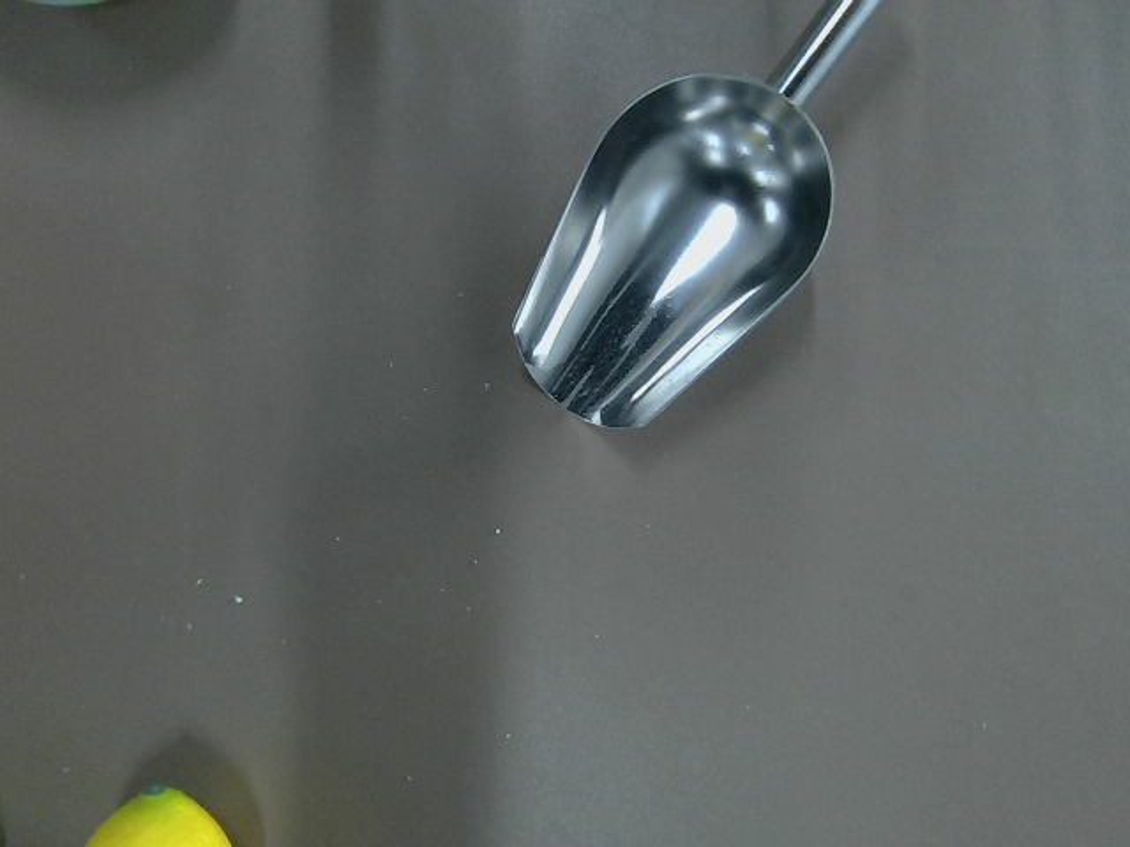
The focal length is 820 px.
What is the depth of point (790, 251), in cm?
31.4
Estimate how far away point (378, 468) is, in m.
0.356
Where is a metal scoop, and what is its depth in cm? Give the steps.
Pixel: (696, 216)
Opposite edges: (604, 139), (814, 255)
Size in the image = sqrt((814 - 604)**2 + (255 - 139)**2) = 240 px
Actual size ~ 9.3 cm
Depth = focal length * actual size / size in the image = 820 * 9.3 / 240 = 31.8 cm
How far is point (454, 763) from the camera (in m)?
0.346
